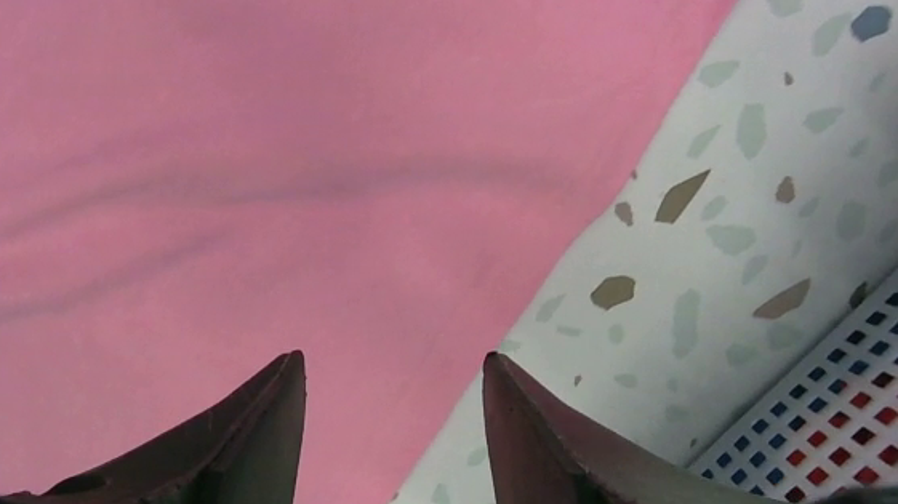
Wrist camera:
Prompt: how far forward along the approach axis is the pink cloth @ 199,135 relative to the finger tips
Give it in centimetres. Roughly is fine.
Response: about 9 cm

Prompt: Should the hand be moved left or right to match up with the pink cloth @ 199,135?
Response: left

